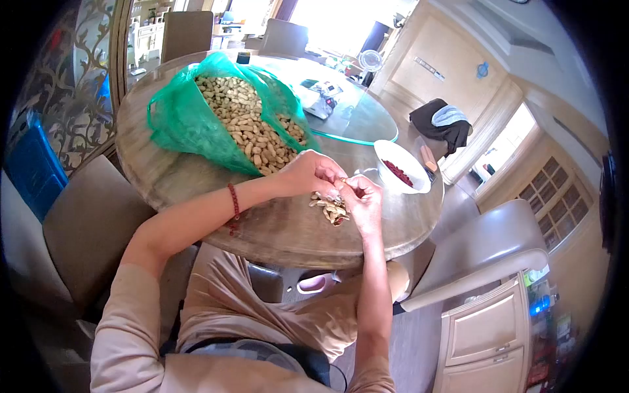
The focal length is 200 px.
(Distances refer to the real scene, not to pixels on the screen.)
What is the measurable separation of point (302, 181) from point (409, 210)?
352 millimetres

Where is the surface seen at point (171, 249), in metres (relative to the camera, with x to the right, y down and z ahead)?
(-0.212, 0.075, 0.254)

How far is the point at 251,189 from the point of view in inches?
11.47

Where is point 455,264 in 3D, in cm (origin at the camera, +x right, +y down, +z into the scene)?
(61.9, 26.7, 65.3)

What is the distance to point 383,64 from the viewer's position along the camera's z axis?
6.421 feet

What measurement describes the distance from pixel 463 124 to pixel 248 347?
151.1 cm

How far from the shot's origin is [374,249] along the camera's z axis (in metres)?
0.331

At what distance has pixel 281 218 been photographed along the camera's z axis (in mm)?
351

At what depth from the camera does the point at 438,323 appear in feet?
3.549

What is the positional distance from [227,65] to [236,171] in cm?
28.3

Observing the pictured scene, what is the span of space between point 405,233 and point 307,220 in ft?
0.826

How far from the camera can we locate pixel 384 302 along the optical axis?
327mm

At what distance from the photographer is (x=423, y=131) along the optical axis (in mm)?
1167

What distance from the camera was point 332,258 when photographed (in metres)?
0.360

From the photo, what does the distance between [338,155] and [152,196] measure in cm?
44.7

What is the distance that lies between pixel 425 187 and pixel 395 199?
0.350ft

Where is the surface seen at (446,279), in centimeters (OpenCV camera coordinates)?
(53.3, 30.1, 60.0)

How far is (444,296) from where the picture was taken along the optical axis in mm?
546
